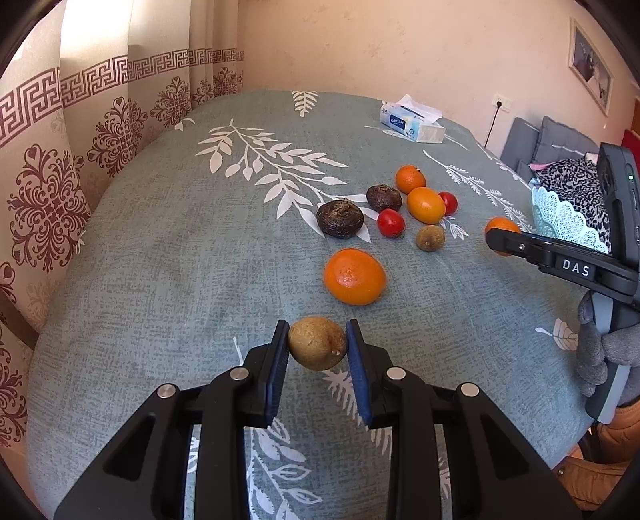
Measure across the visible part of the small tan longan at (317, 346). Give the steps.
True span ≈ 2.6 cm
Opposite edges: (317, 316), (317, 371)
Apparent span = 371 − 316 = 55 px
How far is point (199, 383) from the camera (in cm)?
12.1
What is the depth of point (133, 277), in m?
0.152
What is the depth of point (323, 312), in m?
0.165
